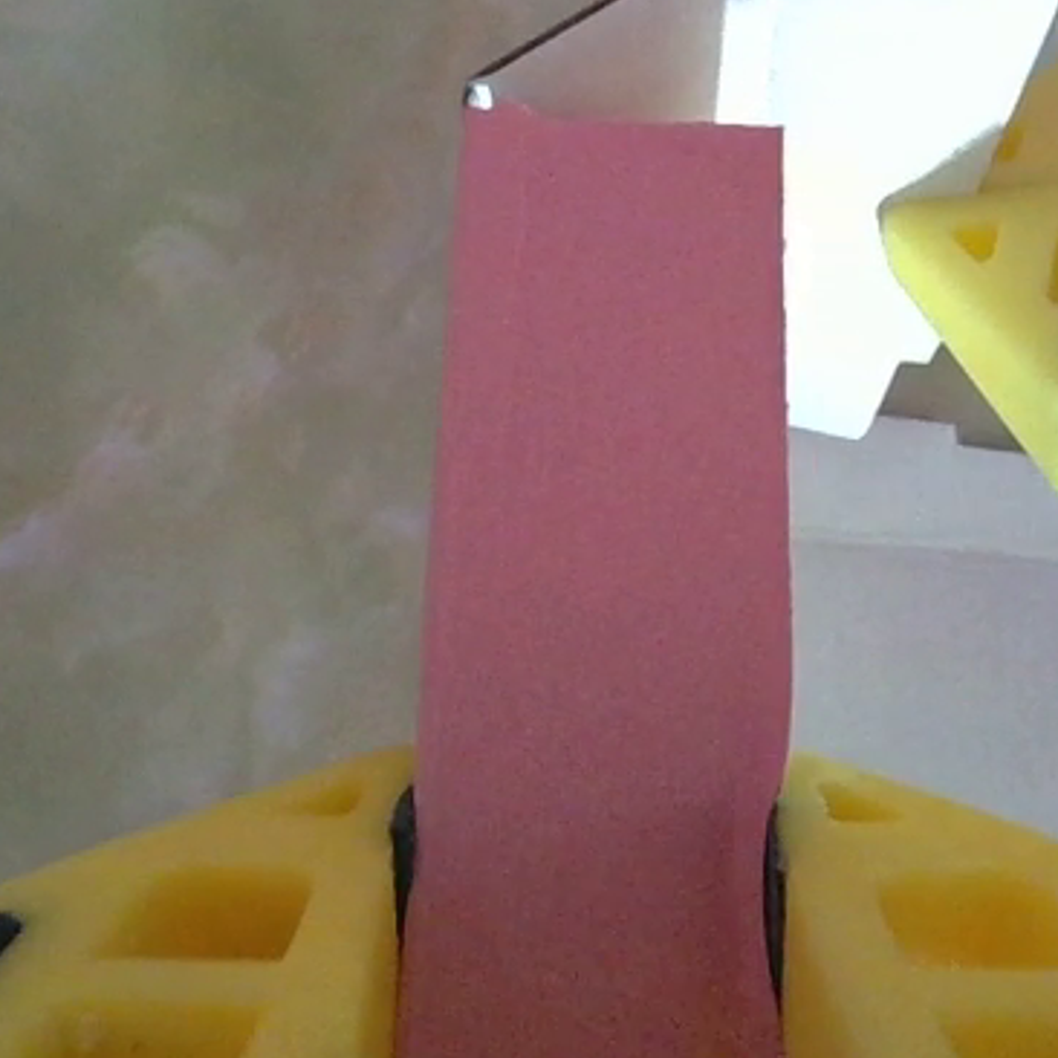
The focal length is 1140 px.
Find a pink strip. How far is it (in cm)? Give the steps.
Pixel: (611, 640)
Opposite edges: (429, 592), (788, 595)
Apparent size = √((788 − 429)² + (595 − 592)²) = 359 px
True size ≈ 2.5 cm
Distance from the camera = focal length × true size ÷ apparent size = 1140 × 2.5 ÷ 359 = 7.9 cm
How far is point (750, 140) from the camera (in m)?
0.093
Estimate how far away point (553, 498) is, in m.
0.081
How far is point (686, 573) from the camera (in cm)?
8.0
